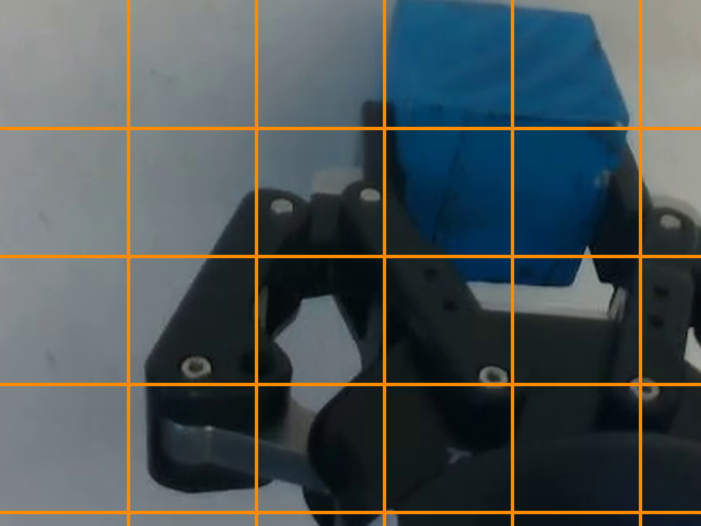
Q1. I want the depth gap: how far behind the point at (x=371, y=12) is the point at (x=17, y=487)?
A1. The point at (x=17, y=487) sits 0.145 m further back.

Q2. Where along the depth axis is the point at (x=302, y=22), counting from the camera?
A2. Depth: 0.313 m.

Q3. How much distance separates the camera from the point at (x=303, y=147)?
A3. Roughly 0.341 m.

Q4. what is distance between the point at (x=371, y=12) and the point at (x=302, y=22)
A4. Approximately 0.021 m.

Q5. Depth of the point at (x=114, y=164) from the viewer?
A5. About 0.344 m from the camera.

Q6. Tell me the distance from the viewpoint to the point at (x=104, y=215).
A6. About 0.358 m.

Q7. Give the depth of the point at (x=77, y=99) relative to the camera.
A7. Maybe 0.328 m.

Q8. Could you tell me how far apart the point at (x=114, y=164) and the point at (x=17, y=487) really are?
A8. They're about 0.185 m apart.

